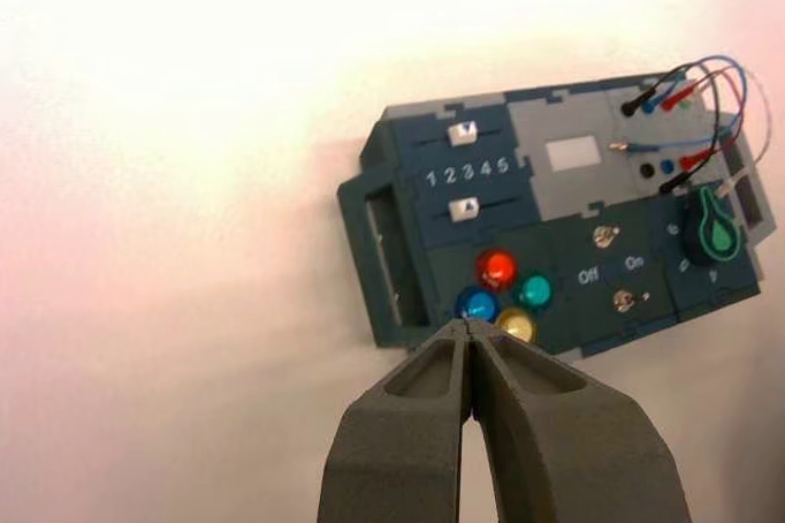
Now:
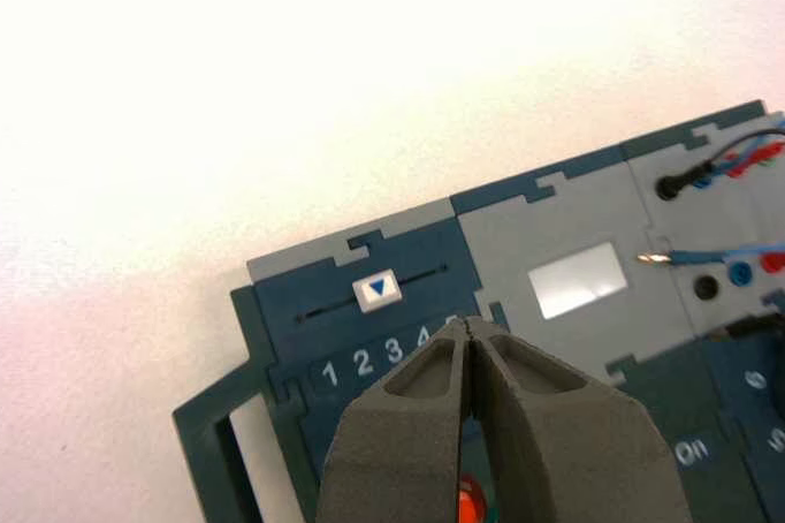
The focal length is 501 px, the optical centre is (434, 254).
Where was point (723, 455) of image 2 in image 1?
[652, 268]
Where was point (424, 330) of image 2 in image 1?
[486, 164]
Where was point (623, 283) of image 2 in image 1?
[599, 160]
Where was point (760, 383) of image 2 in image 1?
[676, 231]
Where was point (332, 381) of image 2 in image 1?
[432, 183]
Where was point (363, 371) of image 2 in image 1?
[449, 180]
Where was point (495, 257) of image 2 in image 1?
[527, 131]
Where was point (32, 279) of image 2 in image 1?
[203, 125]
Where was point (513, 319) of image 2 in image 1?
[536, 169]
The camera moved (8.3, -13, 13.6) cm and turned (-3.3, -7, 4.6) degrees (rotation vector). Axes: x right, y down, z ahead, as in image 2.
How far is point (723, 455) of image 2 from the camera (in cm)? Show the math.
In image 1: (652, 268)
Lens distortion: small
Corrected for the turn = (652, 268) rotated by (3.3, 7, -4.6) degrees = (729, 218)
Parallax in y = 218 - 455 = -237 px
Pixels from centre = 218 - 254 = -36 px
Depth = (focal length × move down - pixels from centre × move ahead) / parallax = (501 × (-13) - (-36) × 13.6) / (-237) = (-6513 - (-489.6)) / (-237) = -6023.4 / (-237) = 25.4 cm
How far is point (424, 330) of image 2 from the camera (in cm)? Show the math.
In image 1: (486, 164)
Lens distortion: small
Corrected for the turn = (486, 164) rotated by (3.3, 7, -4.6) degrees = (541, 125)
Parallax in y = 125 - 330 = -205 px
Pixels from centre = 125 - 254 = -129 px
Depth = (focal length × move down - pixels from centre × move ahead) / parallax = (501 × (-13) - (-129) × 13.6) / (-205) = (-6513 - (-1754.4)) / (-205) = -4758.6 / (-205) = 23.2 cm
